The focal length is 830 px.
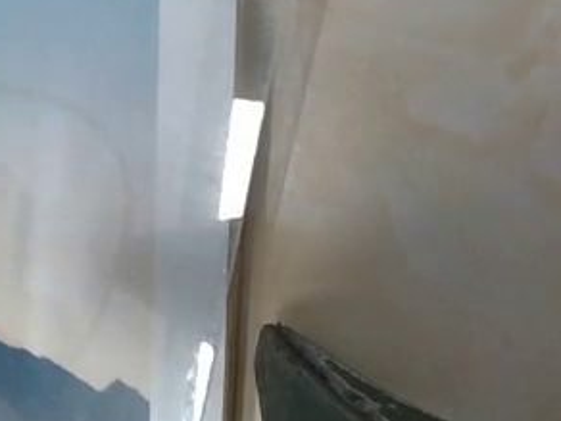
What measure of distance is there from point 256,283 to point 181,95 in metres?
0.037

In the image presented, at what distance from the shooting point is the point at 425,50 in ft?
0.443

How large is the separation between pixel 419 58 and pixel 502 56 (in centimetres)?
1.2

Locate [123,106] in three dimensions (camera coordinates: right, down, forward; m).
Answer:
(-0.030, -0.020, 0.159)

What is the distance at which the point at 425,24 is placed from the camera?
0.135 meters

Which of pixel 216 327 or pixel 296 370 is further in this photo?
pixel 216 327

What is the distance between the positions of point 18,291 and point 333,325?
0.072 meters

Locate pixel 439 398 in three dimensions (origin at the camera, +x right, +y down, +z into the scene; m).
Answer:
(0.024, 0.030, 0.142)

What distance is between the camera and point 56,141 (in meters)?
0.167

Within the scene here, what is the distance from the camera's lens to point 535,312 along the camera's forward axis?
0.134 m

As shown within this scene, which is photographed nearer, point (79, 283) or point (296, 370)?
point (296, 370)

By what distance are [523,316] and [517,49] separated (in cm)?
3.9

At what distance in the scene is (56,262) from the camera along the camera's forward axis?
172mm

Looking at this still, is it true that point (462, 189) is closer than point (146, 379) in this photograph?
Yes

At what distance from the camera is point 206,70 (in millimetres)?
151

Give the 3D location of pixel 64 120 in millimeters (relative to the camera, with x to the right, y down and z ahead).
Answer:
(-44, -19, 166)

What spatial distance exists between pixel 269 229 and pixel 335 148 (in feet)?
0.061

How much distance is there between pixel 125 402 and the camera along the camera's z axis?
0.169m

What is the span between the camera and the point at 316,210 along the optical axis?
0.146 metres

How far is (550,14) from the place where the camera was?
128 mm
